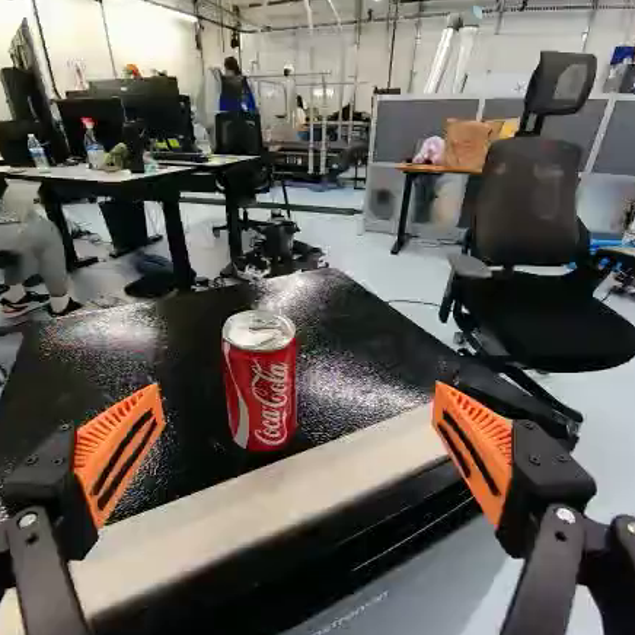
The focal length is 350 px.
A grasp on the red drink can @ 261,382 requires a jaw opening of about 56mm.
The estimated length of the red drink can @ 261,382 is 117mm.
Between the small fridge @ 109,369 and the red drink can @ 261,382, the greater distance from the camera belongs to the small fridge.
